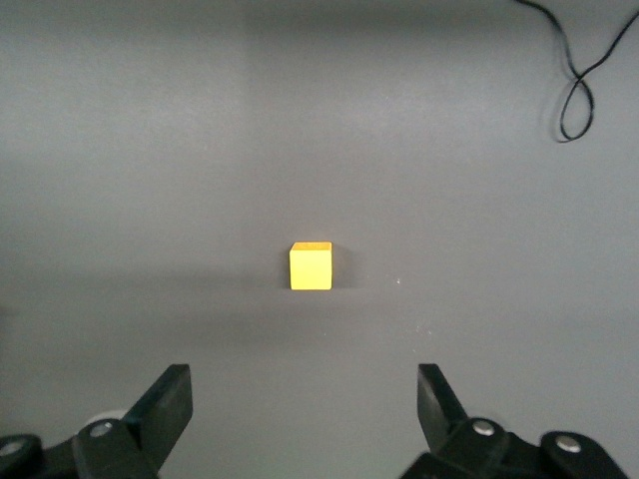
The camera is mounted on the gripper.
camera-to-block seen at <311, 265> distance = 47.2 centimeters
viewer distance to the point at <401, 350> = 54.0 centimeters
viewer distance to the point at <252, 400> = 56.5 centimeters
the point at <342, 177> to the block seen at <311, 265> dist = 12.2 centimeters
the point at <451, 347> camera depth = 53.6 centimeters
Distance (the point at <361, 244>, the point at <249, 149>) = 19.2 centimeters
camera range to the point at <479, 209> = 49.7 centimeters
